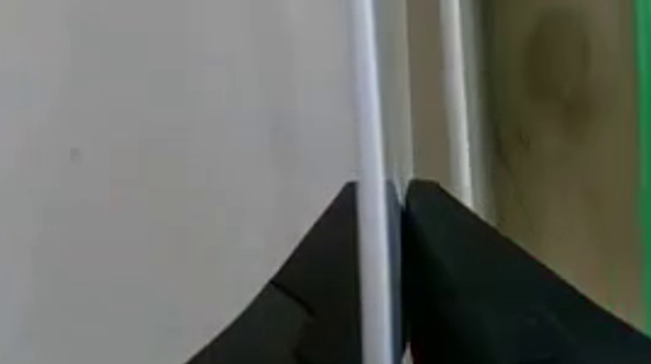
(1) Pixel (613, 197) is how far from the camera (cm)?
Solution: 20.7
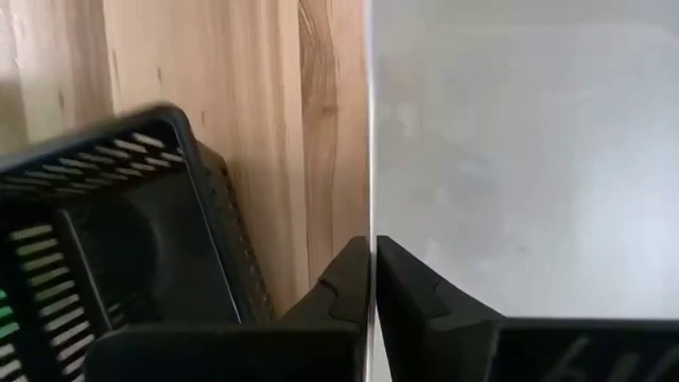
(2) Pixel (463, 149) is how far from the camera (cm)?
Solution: 14.2
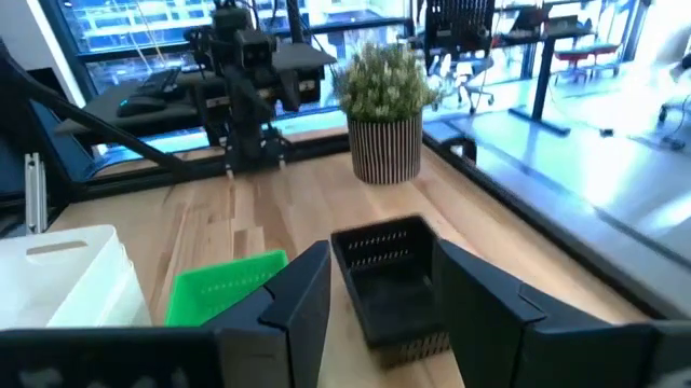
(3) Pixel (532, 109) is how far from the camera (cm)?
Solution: 351.2
